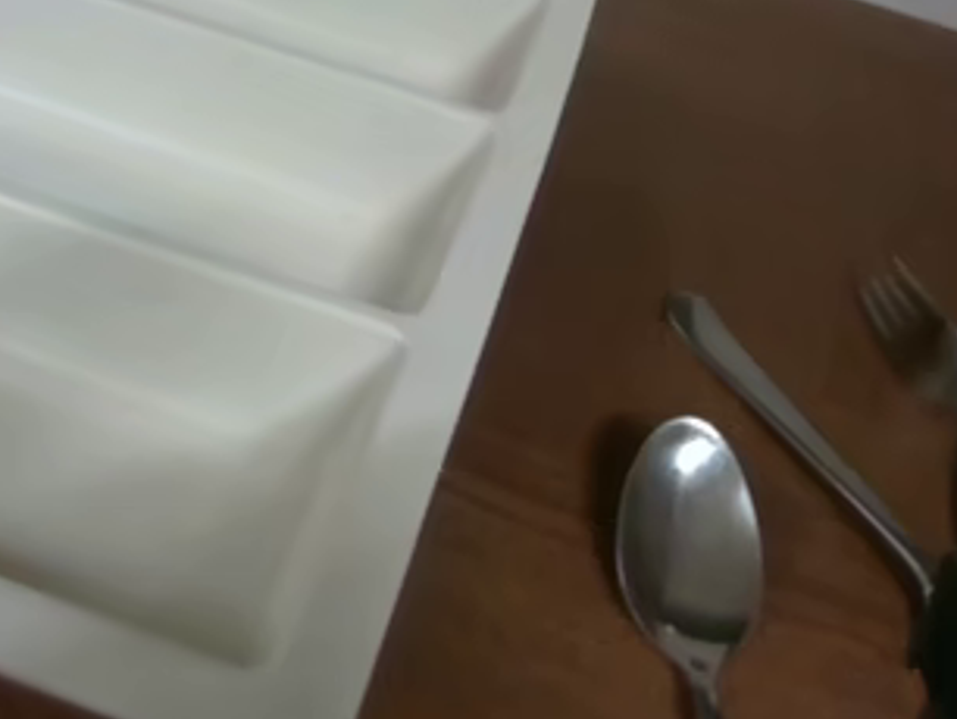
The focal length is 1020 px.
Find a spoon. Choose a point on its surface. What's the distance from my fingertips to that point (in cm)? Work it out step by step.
Where the fingertips would meet: at (429, 600), depth ≈ 9.5 cm
Spoon: at (686, 532), depth ≈ 25.9 cm
Forward = object depth - fingertip depth = 25.9 - 9.5 = 16.4 cm
Right of the fingertips ≈ 6.5 cm
Down from the fingertips ≈ 4.3 cm
Distance = sqrt(forward^2 + right^2 + down^2) = sqrt(16.4^2 + 6.5^2 + 4.3^2) = 18.2 cm
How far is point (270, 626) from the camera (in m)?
0.239
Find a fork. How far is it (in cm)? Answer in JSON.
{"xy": [936, 361], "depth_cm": 35.7}
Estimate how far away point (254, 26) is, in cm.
43.8
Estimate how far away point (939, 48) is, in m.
0.553
